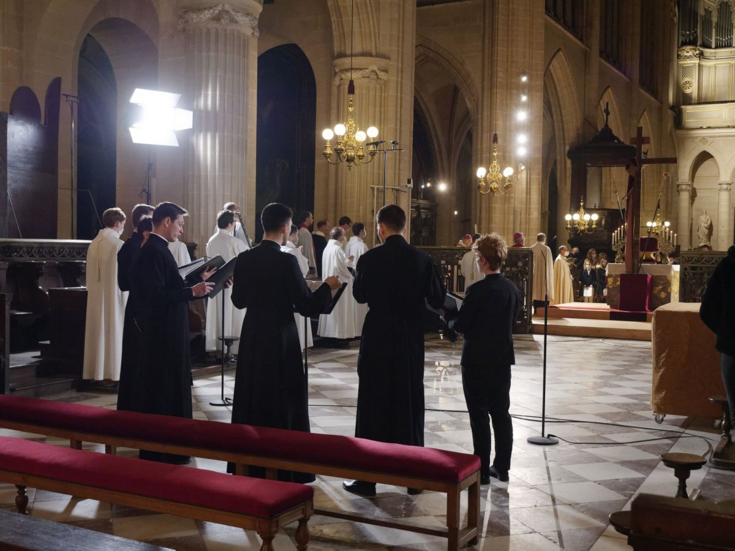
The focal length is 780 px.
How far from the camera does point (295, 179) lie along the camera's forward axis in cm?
1778

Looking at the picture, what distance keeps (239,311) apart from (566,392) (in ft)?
12.3

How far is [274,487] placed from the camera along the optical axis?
10.3 ft

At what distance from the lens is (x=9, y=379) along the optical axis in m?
6.62

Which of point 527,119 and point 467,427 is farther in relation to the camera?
point 527,119

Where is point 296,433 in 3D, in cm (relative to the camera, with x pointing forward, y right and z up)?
(386, -35, -78)

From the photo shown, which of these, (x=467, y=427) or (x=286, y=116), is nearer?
(x=467, y=427)

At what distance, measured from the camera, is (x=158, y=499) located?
10.4 feet

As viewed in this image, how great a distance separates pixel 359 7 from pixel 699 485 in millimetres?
12059

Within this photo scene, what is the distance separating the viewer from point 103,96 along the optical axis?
2078 cm

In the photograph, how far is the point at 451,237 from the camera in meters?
28.5

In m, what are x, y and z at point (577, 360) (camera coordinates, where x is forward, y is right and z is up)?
(10.20, 2.74, -1.11)

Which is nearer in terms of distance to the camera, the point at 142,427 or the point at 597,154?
the point at 142,427

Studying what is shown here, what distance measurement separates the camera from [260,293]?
4.37 m

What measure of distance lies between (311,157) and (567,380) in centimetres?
1047

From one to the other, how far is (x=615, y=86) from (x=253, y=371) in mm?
28642

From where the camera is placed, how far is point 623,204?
28047 millimetres

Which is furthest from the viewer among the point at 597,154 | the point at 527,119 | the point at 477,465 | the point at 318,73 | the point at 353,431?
the point at 597,154

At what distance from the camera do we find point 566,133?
25984 millimetres

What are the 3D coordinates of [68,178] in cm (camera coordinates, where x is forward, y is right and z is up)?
(1299, -497, 162)

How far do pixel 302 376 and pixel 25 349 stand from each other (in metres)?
5.26

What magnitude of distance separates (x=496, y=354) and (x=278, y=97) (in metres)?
14.6

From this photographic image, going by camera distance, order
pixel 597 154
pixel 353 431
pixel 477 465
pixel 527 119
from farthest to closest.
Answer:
1. pixel 597 154
2. pixel 527 119
3. pixel 353 431
4. pixel 477 465
